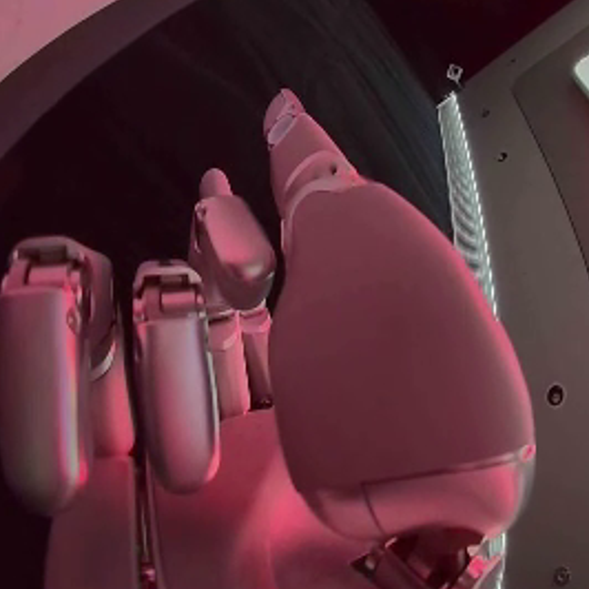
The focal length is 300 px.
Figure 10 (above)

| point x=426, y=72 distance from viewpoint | 2.22 m |
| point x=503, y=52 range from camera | 1.97 m |
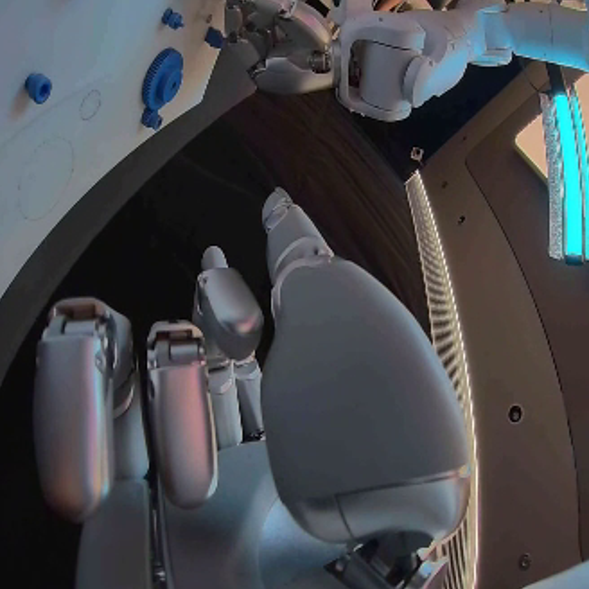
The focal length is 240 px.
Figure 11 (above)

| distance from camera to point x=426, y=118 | 2.22 m |
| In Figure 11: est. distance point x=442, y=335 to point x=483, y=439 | 0.62 m |
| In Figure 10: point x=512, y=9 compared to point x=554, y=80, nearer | point x=554, y=80 |
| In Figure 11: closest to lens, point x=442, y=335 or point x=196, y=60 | point x=196, y=60 |
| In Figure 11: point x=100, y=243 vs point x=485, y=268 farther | point x=485, y=268 |
